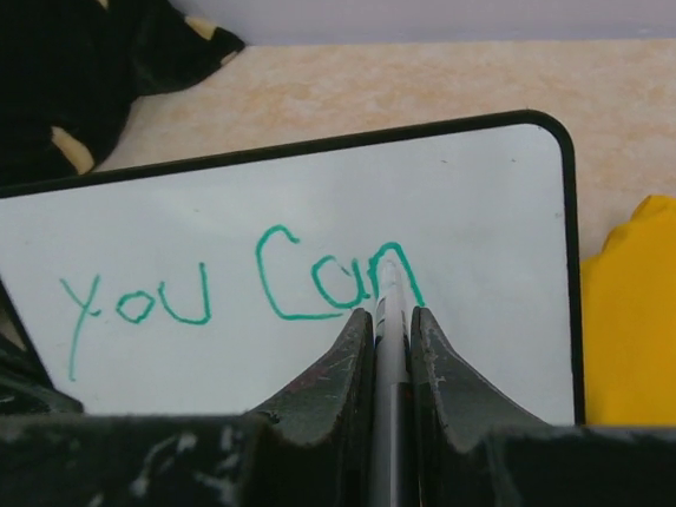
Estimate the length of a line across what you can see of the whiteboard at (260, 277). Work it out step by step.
Real size ≈ 29.9 cm
Edges: (3, 287), (577, 266)
Apparent size = √((577 − 3)² + (287 − 266)²) = 574 px
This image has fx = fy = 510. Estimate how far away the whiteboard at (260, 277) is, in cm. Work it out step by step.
Distance = focal length × real size / apparent size = 510 × 29.9 / 574 = 26.6 cm
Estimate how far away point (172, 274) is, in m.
0.26
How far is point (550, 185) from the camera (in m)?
0.22
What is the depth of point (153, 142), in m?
0.55
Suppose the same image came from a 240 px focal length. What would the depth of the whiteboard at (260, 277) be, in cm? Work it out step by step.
Distance = focal length × real size / apparent size = 240 × 29.9 / 574 = 12.5 cm
